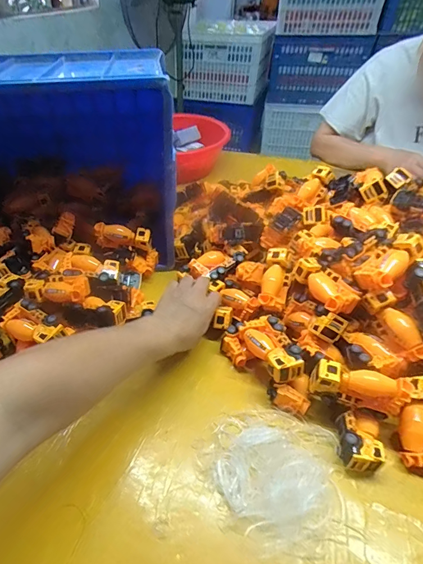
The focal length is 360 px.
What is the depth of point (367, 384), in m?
0.434
